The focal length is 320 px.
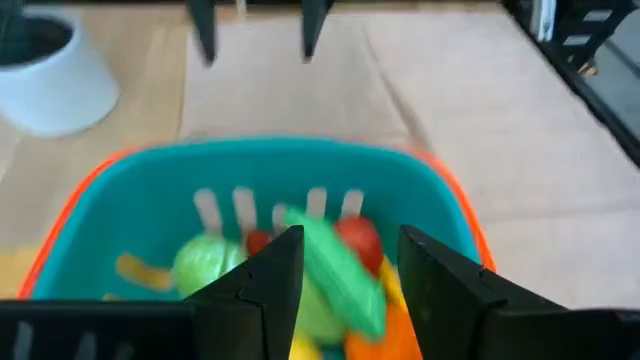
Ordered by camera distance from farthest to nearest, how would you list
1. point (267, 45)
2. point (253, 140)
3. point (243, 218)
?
point (267, 45), point (243, 218), point (253, 140)

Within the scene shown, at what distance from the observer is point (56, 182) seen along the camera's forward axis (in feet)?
0.942

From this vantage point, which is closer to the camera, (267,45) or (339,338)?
(339,338)

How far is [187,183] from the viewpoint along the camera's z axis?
0.211 metres

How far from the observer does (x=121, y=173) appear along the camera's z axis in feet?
0.610

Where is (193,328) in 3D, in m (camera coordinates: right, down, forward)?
(-0.014, 0.016, 0.035)

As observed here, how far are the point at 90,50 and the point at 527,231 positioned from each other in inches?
17.28

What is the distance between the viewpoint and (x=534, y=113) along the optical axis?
0.375 metres

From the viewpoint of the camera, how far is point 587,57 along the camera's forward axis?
623mm

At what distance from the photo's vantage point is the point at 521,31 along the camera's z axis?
474 mm

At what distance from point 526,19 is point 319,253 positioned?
50.7cm

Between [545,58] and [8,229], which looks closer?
[8,229]

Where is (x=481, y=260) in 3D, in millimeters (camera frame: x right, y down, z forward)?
(86, 42, 175)

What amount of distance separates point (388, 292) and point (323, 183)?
8.9 cm

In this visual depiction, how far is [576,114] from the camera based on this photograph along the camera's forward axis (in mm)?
378

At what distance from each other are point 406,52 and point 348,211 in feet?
0.918

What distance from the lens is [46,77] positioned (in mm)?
273

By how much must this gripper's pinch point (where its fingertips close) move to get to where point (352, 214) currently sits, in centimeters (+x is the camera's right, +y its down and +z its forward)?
(1.2, 0.4, 13.5)

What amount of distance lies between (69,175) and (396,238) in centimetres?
29.4

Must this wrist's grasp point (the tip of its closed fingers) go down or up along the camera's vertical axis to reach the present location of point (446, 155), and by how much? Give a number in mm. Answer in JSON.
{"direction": "up", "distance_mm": 48}

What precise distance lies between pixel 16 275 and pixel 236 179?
187 millimetres

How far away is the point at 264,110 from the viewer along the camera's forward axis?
13.77 inches

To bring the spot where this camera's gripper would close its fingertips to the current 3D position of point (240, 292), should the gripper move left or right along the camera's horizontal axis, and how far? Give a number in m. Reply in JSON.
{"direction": "left", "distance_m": 0.026}

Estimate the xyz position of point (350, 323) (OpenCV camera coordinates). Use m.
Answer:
(0.016, 0.083, 0.193)

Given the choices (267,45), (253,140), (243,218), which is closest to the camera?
(253,140)

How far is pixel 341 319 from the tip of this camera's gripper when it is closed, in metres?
0.109

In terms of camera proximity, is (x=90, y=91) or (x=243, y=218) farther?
(x=90, y=91)
